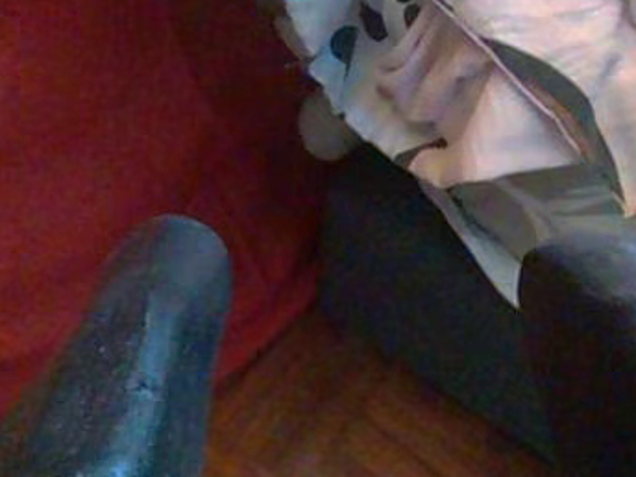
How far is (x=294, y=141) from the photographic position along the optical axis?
0.567 m

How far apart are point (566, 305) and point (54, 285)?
363 millimetres

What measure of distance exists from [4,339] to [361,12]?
0.257 metres

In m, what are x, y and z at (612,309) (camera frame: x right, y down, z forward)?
(0.032, 0.008, 0.079)

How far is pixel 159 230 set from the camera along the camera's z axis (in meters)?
0.094

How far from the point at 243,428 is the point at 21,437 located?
0.557m

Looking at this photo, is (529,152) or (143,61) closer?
(529,152)

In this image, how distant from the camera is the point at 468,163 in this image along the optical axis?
282 mm

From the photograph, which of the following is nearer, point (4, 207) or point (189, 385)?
point (189, 385)

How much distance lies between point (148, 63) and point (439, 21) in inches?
6.72

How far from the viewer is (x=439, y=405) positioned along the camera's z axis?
60.6cm

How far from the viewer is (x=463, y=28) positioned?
0.878ft

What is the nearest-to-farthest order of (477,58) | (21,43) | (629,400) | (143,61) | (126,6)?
(629,400), (477,58), (21,43), (126,6), (143,61)

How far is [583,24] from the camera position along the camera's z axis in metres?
0.254

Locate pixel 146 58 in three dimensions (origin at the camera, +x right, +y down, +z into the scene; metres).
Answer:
(-0.089, -0.094, 0.381)

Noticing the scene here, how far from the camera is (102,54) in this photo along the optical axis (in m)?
0.350

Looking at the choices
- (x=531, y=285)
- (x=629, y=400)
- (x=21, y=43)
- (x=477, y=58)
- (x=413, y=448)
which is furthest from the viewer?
(x=413, y=448)

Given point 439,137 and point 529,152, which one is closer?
point 529,152

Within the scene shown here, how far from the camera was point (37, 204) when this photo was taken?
1.210 feet

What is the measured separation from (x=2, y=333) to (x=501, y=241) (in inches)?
10.83

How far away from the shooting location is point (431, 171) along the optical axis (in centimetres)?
31.6

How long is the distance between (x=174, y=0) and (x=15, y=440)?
345 mm

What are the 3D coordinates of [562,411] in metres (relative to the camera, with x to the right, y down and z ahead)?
(0.030, 0.022, 0.092)
